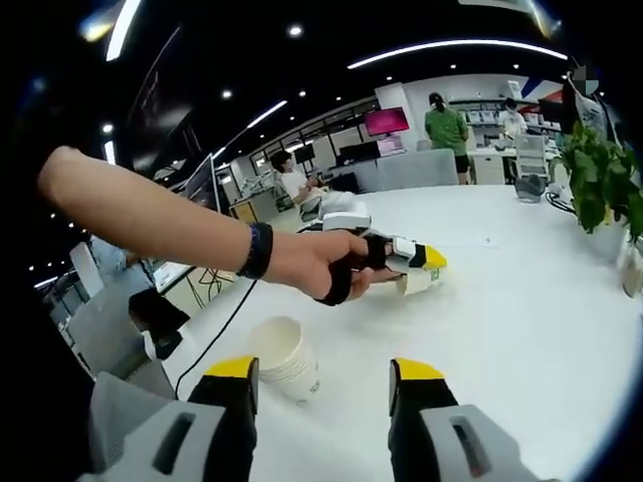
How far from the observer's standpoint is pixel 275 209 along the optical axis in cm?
505.0

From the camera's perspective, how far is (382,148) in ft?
8.57

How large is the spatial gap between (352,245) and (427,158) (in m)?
0.95

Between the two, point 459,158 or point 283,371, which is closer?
point 283,371

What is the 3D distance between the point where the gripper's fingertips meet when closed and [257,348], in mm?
128

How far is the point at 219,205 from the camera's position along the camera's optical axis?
0.52 metres

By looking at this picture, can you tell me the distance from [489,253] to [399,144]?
108.73 inches

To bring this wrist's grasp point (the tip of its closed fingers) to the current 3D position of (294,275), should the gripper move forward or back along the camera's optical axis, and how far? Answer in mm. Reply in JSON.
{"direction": "forward", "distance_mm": 76}

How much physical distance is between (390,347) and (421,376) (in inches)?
8.20

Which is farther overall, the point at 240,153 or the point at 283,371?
the point at 240,153

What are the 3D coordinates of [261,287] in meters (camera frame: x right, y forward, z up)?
(-0.164, 0.550, -0.080)

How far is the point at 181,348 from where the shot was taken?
0.40 m

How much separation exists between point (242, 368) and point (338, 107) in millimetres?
5800

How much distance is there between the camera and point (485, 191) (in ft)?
2.21

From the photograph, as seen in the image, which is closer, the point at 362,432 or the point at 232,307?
the point at 362,432

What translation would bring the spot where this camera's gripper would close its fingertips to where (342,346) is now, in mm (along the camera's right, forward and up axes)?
(18, 173, -80)

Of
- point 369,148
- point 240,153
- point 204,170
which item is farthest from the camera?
point 240,153

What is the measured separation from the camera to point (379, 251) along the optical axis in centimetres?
24.7

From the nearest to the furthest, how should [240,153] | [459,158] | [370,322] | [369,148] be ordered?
[370,322] < [459,158] < [369,148] < [240,153]

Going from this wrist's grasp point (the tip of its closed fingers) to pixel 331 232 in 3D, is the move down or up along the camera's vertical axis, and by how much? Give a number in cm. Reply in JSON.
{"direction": "up", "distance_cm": 8.4}

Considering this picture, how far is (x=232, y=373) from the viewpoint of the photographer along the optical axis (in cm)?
8.2

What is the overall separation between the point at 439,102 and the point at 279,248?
231.6 cm

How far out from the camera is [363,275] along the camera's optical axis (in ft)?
0.77

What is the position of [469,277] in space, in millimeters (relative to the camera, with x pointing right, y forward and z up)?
(274, 325, -37)

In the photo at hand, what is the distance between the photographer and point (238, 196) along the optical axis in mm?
5207

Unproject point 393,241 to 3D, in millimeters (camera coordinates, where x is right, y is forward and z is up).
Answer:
(85, 245, 20)

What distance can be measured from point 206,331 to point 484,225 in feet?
2.57
